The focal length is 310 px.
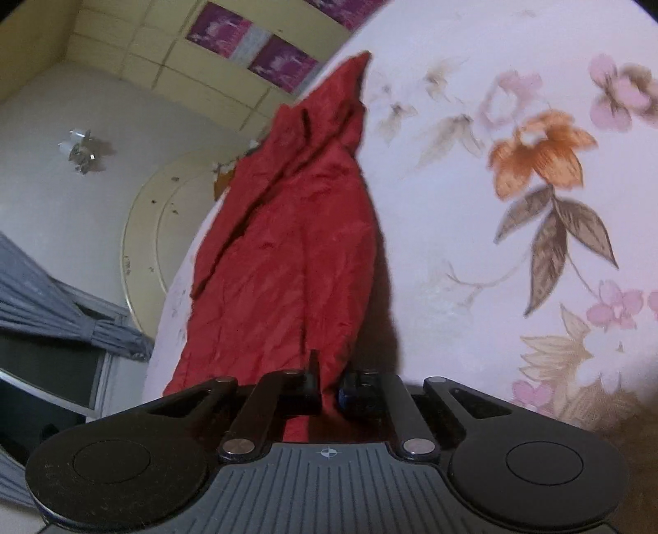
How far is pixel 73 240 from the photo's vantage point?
1.27 meters

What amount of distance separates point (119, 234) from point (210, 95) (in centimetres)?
151.4

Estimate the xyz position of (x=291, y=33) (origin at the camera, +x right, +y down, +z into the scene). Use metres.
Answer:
(-0.297, -1.934, 1.771)

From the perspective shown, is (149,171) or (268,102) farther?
(268,102)

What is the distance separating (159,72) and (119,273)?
1.84 metres

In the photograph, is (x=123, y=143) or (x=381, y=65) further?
(x=123, y=143)

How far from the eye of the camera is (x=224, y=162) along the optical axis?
217.3 centimetres

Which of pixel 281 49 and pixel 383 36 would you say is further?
pixel 281 49

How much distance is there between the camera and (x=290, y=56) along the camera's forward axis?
193.9 cm

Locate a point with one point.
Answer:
[362,57]

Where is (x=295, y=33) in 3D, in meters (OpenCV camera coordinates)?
(-0.269, -1.937, 1.771)

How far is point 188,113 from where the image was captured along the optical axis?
2.19 meters

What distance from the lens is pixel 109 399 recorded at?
1.16m

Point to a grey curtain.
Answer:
(49, 304)

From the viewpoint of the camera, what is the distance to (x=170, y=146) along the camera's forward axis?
194.4cm

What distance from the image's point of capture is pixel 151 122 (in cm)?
189.7

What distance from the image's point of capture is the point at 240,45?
71.50 inches

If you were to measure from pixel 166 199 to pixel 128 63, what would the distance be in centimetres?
153.4

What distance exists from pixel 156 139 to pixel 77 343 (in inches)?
62.27
